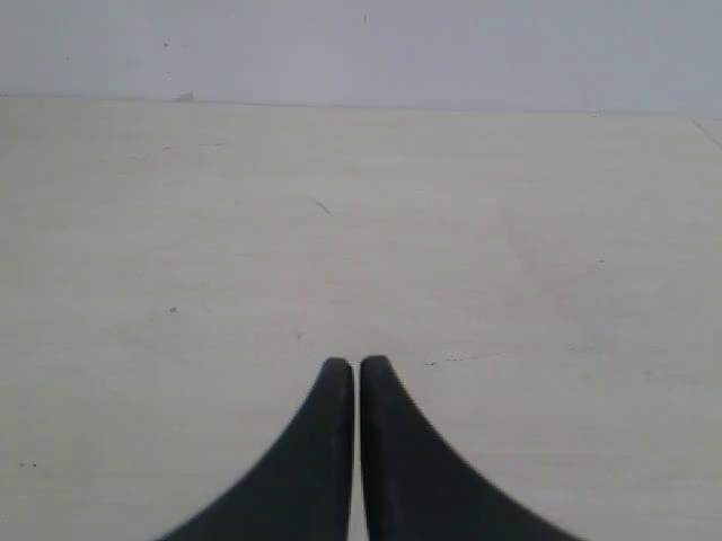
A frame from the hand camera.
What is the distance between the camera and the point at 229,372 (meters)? About 0.337 meters.
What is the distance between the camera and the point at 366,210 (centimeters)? About 48.7 centimeters.
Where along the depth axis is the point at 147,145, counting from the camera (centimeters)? About 57.6 centimeters.
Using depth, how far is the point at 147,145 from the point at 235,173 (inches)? About 4.4 inches.
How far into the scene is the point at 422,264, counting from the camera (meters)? About 0.427 meters.
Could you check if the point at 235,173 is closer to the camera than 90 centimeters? Yes.
